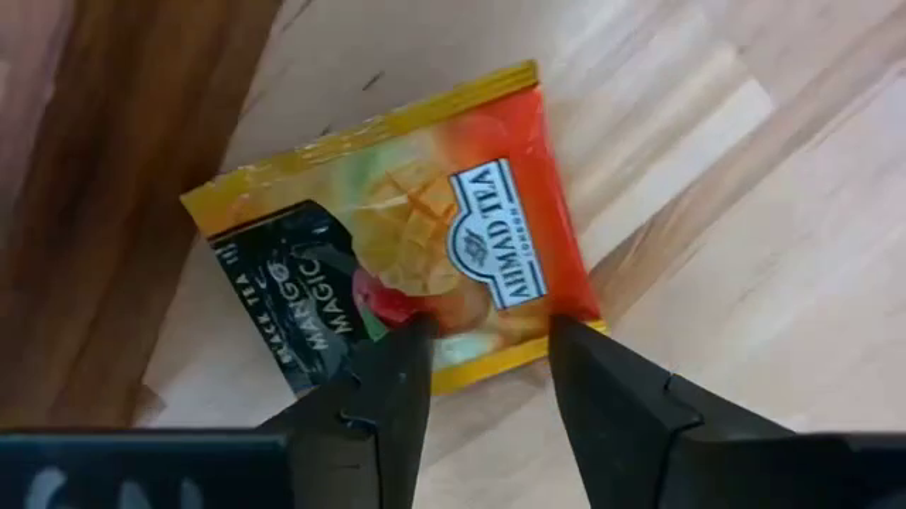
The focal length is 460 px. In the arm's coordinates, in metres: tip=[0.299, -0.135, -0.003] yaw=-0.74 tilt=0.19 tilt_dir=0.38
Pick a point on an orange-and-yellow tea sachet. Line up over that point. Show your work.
Orange-and-yellow tea sachet: pixel (411, 242)
Where the gripper would land: (498, 337)
Gap right in the image ≈ -0.020 m
Gap up in the image ≈ 0.025 m
Image right, in the arm's axes = (cos(yaw), sin(yaw)) = (cos(-0.74), sin(-0.74)) = (0.738, -0.674)
Image up, in the arm's axes = (-sin(yaw), cos(yaw)) = (0.674, 0.738)
Move = gap right × image right + gap up × image up = -0.020 × (0.738, -0.674) + 0.025 × (0.674, 0.738) = (0.002, 0.032) m
Target = tip + move = (0.299, -0.135) + (0.002, 0.032) = (0.301, -0.103) m
Length of the move = √(0.002² + 0.032²) = 0.032 m
Lined up before moving (within 0.02 m)? 0.032 ≥ 0.02, so no
